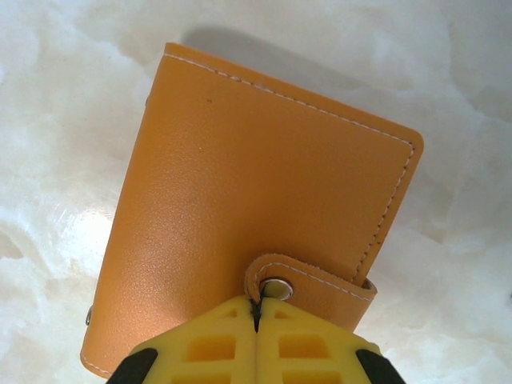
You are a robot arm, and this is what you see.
Where is the card holder seen at (256, 176) relative to my fingertips, in my own frame?
=> Left 0.1 cm; up 4.1 cm; forward 0.7 cm
